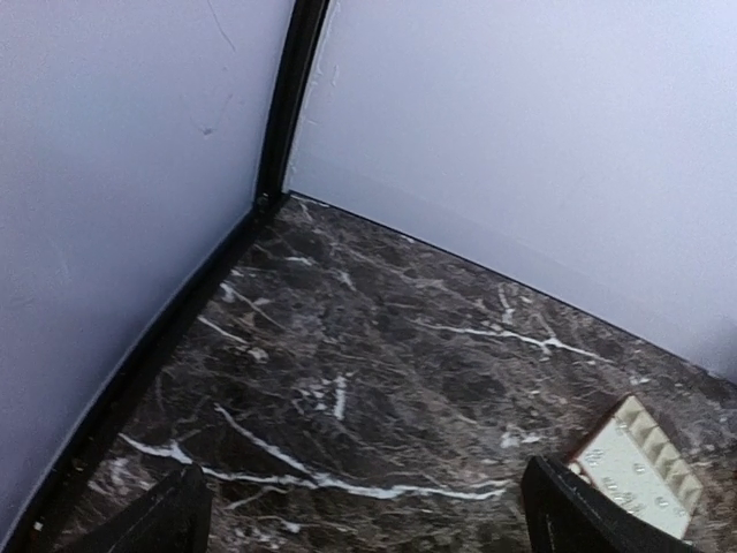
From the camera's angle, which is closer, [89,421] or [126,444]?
[126,444]

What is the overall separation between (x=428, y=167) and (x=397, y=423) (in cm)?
30.5

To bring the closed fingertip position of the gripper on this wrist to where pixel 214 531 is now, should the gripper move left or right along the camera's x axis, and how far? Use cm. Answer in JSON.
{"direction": "left", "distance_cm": 8.9}

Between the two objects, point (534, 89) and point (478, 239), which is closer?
point (534, 89)

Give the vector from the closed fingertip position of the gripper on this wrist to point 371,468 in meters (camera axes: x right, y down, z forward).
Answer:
(0.006, 0.080, 0.164)

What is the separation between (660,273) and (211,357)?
0.58 meters

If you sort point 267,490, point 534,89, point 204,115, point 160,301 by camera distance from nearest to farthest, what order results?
point 267,490, point 204,115, point 160,301, point 534,89

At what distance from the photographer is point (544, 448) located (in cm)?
30.5

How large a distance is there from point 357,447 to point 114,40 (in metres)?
0.30

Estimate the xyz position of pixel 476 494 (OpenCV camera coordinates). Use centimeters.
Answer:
(8.8, 16.3, 25.8)

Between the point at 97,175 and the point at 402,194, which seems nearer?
the point at 97,175

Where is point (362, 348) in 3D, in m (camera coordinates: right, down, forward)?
(0.003, 0.060, 0.335)

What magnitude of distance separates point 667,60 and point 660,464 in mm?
437

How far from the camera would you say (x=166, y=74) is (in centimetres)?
21.9

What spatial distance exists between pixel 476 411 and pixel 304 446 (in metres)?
0.15

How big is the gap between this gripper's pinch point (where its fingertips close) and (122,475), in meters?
0.20

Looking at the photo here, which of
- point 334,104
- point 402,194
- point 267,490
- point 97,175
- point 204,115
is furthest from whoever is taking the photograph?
point 402,194

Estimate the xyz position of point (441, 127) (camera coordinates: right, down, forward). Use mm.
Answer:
(96, -174, 428)

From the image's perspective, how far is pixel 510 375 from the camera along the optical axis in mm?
363

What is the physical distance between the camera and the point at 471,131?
16.63 inches

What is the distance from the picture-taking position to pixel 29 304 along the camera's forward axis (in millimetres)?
166

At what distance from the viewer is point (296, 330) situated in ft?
1.08

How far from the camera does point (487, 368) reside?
14.16 inches

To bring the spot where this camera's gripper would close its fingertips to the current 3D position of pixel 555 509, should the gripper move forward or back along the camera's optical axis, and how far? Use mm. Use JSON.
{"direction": "back", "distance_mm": 19}

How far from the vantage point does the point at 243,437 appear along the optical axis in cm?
24.6

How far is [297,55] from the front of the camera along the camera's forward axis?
386 millimetres

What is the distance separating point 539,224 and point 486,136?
13.4 cm
